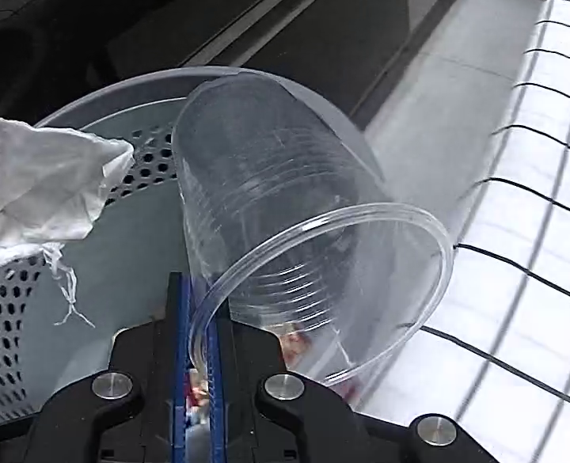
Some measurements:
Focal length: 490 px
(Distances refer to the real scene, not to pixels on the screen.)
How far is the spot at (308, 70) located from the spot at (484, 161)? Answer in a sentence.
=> Measured in 3D, the distance from the spot at (308, 70) to the spot at (484, 161) is 0.431 metres.
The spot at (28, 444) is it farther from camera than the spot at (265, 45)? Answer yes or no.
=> no
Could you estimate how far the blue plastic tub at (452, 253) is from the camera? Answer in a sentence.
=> The camera can't see the blue plastic tub from here.
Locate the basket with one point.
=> (16, 336)
